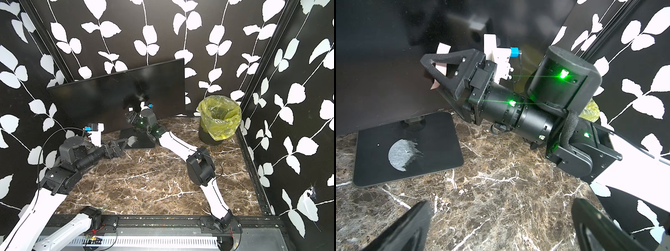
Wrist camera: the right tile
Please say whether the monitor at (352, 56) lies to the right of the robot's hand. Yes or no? no
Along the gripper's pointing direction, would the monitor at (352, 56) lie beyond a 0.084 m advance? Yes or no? yes
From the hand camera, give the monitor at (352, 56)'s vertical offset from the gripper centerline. 0.080 m up
